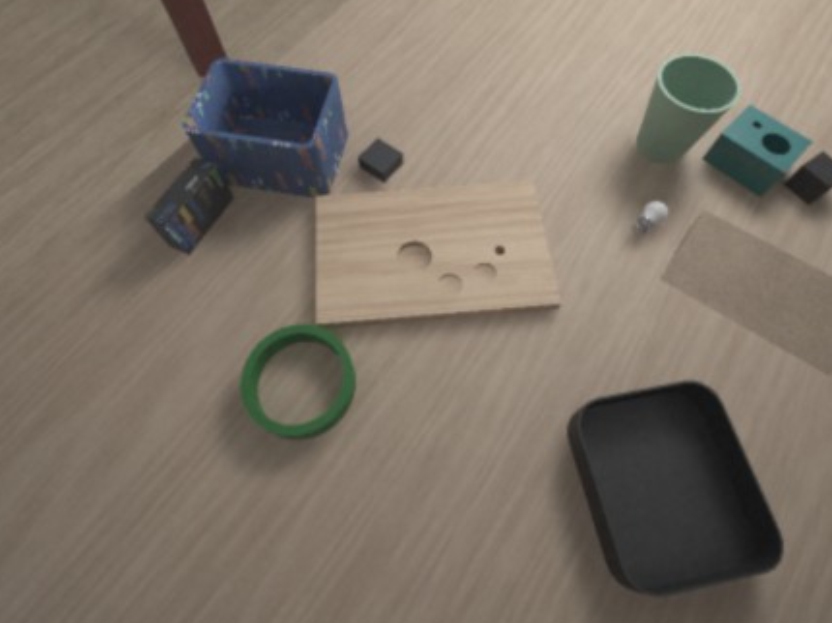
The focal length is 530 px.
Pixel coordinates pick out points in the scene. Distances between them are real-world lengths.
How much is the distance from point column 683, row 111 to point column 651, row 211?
Approximately 9.5 cm
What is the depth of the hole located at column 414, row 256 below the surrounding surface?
Approximately 0.9 cm
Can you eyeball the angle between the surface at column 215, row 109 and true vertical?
Approximately 0°
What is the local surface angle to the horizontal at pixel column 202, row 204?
Approximately 90°
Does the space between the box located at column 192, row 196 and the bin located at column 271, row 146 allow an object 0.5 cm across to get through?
Yes
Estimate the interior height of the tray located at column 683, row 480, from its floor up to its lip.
Approximately 3.2 cm
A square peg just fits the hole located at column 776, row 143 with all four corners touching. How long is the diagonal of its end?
Approximately 2.8 cm
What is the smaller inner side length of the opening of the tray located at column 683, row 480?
Approximately 11.3 cm
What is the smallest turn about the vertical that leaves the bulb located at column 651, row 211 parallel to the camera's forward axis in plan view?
Approximately 50°
